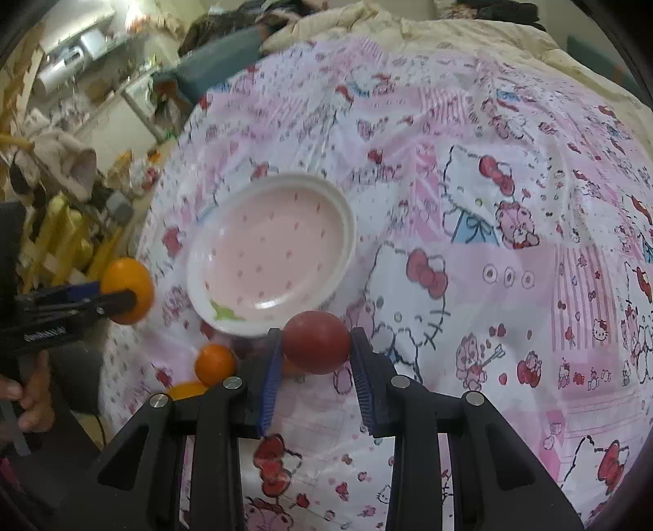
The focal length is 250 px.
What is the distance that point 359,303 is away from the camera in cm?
21.1

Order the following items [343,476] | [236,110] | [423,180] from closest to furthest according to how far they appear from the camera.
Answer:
1. [343,476]
2. [423,180]
3. [236,110]

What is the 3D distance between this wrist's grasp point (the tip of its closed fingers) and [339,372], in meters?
0.081

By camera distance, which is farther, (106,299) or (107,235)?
(107,235)

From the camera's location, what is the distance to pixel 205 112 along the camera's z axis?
41.0cm

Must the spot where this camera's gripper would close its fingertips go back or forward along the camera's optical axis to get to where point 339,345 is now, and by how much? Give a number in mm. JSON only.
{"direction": "back", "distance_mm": 19}

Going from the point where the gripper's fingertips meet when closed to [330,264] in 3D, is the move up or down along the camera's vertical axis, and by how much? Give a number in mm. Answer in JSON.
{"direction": "up", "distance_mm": 44}

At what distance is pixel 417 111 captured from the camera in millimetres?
303

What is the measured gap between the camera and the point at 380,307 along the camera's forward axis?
20.0cm

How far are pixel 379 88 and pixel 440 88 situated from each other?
11.7cm

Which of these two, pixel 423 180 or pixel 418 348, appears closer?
pixel 418 348

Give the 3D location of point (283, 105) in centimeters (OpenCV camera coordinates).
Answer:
(-6.4, -32.0, 40.6)

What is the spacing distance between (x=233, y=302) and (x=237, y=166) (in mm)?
228

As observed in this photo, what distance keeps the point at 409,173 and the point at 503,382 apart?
0.767ft

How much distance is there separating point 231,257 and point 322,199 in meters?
0.127

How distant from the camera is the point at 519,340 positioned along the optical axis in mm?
157

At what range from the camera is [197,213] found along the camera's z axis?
0.328 metres

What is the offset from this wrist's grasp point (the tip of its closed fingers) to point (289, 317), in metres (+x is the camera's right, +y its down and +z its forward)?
(-0.023, 0.001, 0.077)

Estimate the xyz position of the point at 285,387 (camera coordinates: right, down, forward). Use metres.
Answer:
(-0.027, 0.100, 0.203)

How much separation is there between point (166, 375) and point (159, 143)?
109.59 inches

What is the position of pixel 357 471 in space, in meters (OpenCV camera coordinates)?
(0.029, 0.142, 0.136)

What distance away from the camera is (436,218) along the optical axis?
226mm

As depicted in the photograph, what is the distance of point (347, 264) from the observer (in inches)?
8.38

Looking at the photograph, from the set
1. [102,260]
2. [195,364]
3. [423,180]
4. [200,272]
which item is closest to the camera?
[195,364]

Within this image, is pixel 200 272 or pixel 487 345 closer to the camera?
pixel 487 345

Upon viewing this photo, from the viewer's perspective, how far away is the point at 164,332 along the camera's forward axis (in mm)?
257

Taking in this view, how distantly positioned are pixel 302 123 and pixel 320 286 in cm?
30.7
